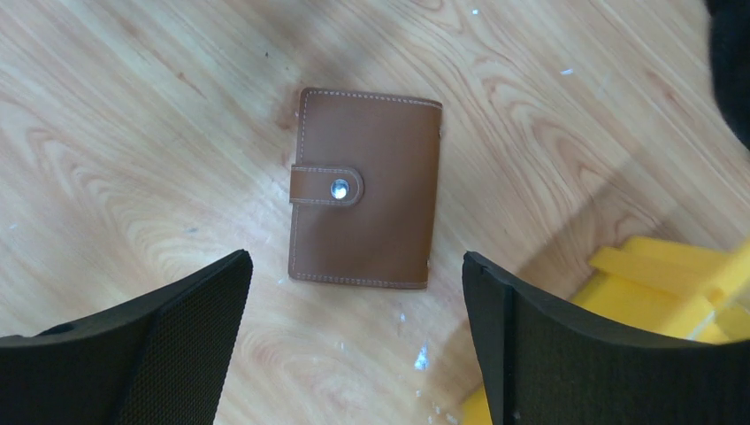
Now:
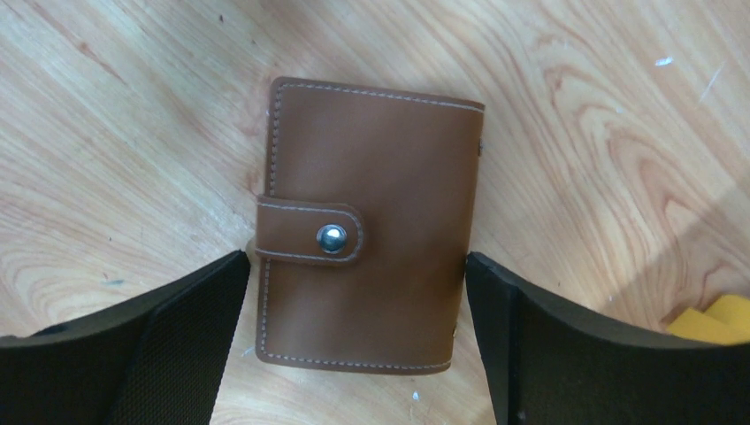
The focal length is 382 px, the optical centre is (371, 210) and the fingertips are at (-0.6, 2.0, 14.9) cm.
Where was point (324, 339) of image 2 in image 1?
[336, 261]
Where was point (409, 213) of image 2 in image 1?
[390, 172]
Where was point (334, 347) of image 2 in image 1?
[344, 268]
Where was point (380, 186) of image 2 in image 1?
[371, 155]
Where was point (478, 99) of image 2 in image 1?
[437, 99]
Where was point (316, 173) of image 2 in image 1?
[330, 147]
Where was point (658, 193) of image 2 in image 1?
[573, 163]
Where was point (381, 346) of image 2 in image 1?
[377, 268]
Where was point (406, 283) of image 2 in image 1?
[390, 220]
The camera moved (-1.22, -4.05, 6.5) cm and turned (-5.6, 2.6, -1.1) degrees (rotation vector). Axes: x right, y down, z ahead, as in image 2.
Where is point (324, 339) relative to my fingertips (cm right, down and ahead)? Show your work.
In image 1: (336, 261)
Lens distortion: small
Corrected for the turn = (336, 261) rotated by (5.6, -2.6, 1.1) degrees = (318, 223)
Disparity in y = 223 − 339 = -116 px
Pixels from centre = 223 − 210 = 13 px
Depth = (focal length × move down − pixels from centre × move ahead) / disparity = (382 × (-4.05) − 13 × 6.5) / (-116) = (-1547.1 − 84.5) / (-116) = -1631.6 / (-116) = 14.1 cm
Right of the camera = (x − centre x) × depth / focal length = (324 − 371) × 14.1 / 382 = -1.7 cm
Down from the camera = (y − centre y) × depth / focal length = (339 − 210) × 14.1 / 382 = 4.8 cm
From the fingertips = (right, down, depth) − fingertips = (-1.7, 4.8, 14.1) − (-0.6, 2.0, 14.9) = (-1.1, 2.8, -0.8) cm
If I closed now, would that point be between the fingertips? maybe
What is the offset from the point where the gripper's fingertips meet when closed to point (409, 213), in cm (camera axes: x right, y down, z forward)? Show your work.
In image 1: (390, 172)
Lens distortion: small
Corrected for the turn = (390, 172) rotated by (5.6, -2.6, 1.1) degrees = (374, 134)
Disparity in y = 134 − 213 = -79 px
Pixels from centre = 134 − 210 = -76 px
Depth = (focal length × move down − pixels from centre × move ahead) / disparity = (382 × (-4.05) − (-76) × 6.5) / (-79) = (-1547.1 − (-494)) / (-79) = -1053.1 / (-79) = 13.3 cm
Right of the camera = (x − centre x) × depth / focal length = (409 − 371) × 13.3 / 382 = 1.3 cm
Down from the camera = (y − centre y) × depth / focal length = (213 − 210) × 13.3 / 382 = 0.1 cm
From the fingertips = (right, down, depth) − fingertips = (1.3, 0.1, 13.3) − (-0.6, 2.0, 14.9) = (1.9, -1.9, -1.6) cm
If I closed now, would that point be between the fingertips? no
